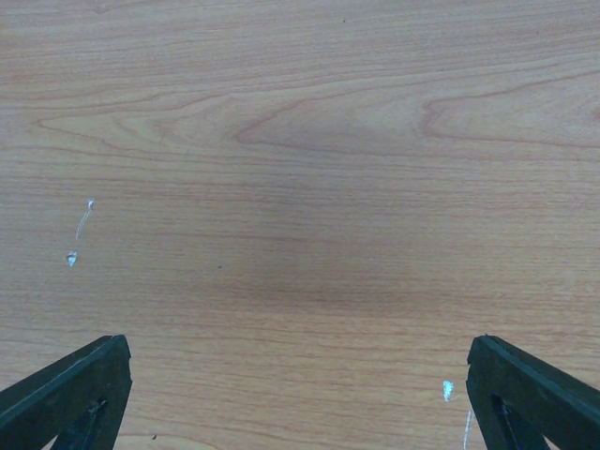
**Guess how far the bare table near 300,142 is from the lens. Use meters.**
The camera is 0.212 m from the bare table near 300,142.

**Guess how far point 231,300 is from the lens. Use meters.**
The camera is 0.188 m from point 231,300.

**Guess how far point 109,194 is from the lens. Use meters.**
The camera is 0.215 m from point 109,194.

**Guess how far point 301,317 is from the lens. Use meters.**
The camera is 0.182 m from point 301,317.

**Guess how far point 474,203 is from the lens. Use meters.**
The camera is 0.190 m from point 474,203.

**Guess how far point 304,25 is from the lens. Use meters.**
The camera is 0.238 m from point 304,25.

